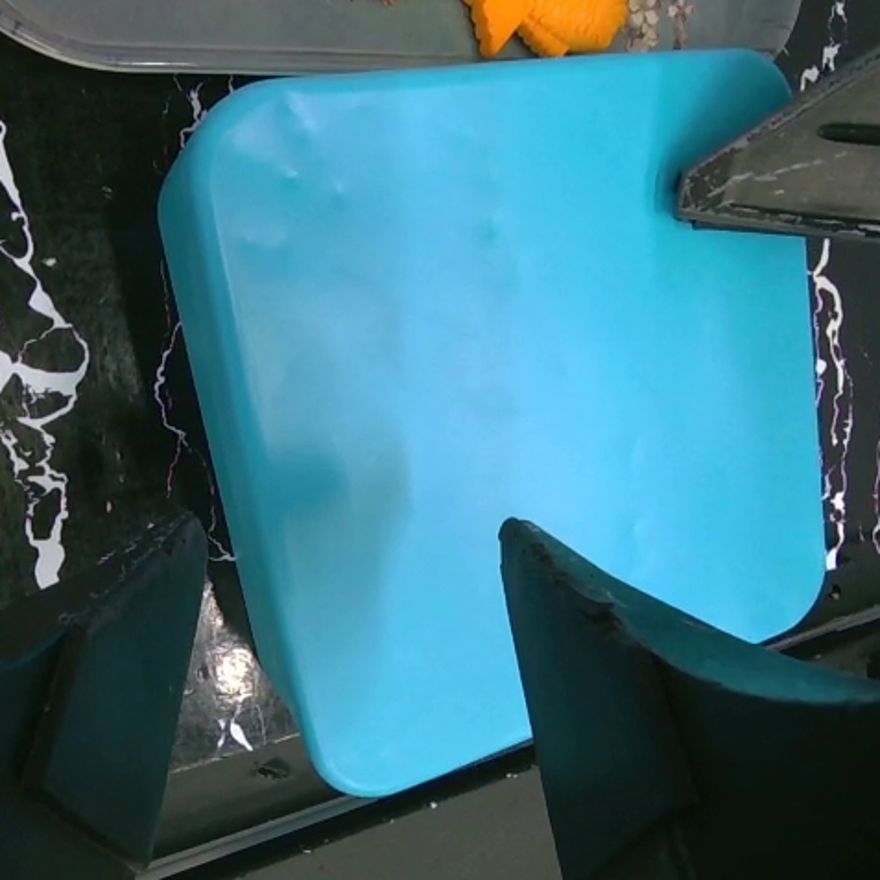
Where does the orange fish-shaped cookie sit, left or right, with respect to the gripper?
Answer: Right, judging by the image.
How far are the pincers' tips from the grey translucent patterned tray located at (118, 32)? I need it in inches. A rough figure will do.
Answer: 6 inches from the fingertips.
What forward distance along the gripper's axis separates the fingertips from the orange fish-shaped cookie? I need it in inches. A rough figure will do.
Answer: 7 inches from the fingertips.
